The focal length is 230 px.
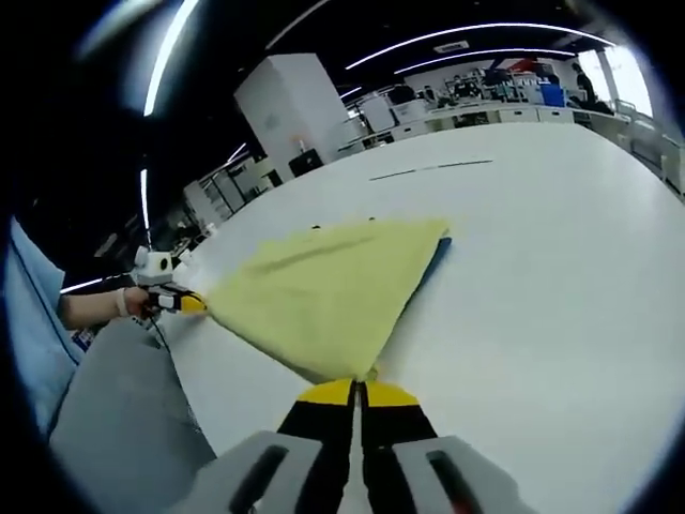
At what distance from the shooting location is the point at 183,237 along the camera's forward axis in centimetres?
417.5

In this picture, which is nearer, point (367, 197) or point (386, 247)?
point (386, 247)

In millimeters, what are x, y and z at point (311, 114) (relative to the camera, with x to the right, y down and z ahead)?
(-558, -2086, 2359)

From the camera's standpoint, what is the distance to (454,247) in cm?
20.7

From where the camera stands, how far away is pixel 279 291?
0.842 ft

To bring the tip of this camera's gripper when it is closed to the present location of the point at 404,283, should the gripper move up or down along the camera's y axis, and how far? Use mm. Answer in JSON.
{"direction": "up", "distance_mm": 48}

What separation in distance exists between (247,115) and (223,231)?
2.731m

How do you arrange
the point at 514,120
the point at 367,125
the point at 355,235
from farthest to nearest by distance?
the point at 367,125, the point at 514,120, the point at 355,235

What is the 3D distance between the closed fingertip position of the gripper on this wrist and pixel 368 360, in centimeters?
0.9

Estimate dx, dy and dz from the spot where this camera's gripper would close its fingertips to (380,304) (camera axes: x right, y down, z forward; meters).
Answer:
(0.008, -0.032, 0.044)

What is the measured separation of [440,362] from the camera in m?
0.128

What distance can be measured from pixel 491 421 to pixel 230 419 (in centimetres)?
20.2

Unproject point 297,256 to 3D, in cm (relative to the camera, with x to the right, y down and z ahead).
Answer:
(-8.3, -2.5, 31.7)

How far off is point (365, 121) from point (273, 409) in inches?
110.33

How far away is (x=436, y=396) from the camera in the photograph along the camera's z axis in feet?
0.367

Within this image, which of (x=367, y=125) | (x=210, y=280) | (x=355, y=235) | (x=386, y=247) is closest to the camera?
(x=386, y=247)

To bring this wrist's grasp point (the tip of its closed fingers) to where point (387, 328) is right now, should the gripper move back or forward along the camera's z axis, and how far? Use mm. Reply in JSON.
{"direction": "forward", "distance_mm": 27}

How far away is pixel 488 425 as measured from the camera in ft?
0.273

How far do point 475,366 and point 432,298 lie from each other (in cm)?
6.9

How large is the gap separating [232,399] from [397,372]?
0.158 m

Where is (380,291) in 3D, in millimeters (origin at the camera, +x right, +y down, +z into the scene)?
(21, 15, 184)

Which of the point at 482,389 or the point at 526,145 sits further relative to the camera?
the point at 526,145

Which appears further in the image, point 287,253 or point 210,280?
point 210,280

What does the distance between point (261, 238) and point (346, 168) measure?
493 millimetres

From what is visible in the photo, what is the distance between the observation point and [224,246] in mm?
747

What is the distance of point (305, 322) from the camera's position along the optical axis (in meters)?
0.192

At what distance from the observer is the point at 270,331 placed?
20.7 cm
